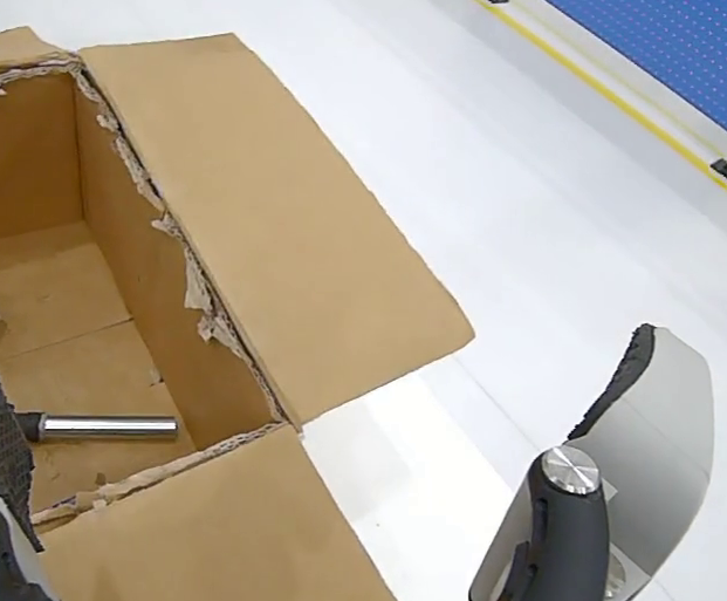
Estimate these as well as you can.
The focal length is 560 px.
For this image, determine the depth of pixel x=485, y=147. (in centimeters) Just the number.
194.9
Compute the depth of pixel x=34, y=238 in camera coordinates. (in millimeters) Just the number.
469
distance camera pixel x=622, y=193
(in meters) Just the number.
2.041
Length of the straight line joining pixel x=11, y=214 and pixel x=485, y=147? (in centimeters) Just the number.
170.6
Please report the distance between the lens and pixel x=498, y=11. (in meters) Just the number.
2.701
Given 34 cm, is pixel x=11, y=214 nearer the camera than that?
nope
